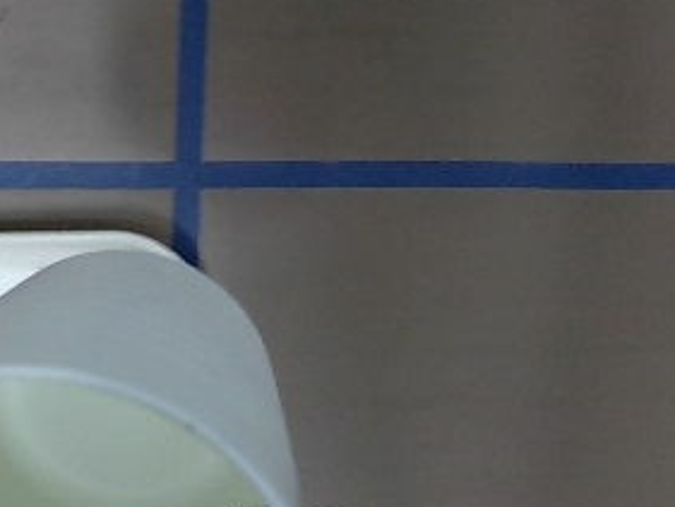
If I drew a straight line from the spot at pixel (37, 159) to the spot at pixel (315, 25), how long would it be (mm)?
It comes to 110 mm.
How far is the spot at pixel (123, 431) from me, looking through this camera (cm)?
21.5 cm, roughly.
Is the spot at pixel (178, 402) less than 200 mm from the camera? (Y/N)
Y
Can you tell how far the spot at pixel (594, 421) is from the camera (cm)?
45.5 cm or so.
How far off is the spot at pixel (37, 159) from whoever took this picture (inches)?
15.2 in, roughly.
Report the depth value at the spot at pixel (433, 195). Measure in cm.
Estimated at 41.7 cm.
